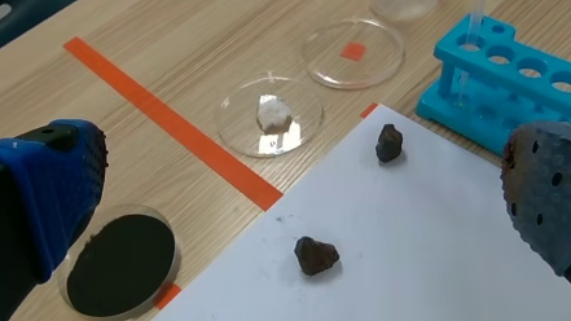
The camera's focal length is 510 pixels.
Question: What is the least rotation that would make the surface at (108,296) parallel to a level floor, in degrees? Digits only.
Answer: 3

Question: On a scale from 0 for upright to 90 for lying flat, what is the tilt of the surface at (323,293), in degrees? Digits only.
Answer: 90

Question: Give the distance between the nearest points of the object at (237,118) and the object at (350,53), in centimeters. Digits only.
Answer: 1.2

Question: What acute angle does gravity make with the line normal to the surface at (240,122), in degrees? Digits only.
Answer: 0

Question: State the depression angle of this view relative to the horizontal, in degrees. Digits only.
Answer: 52

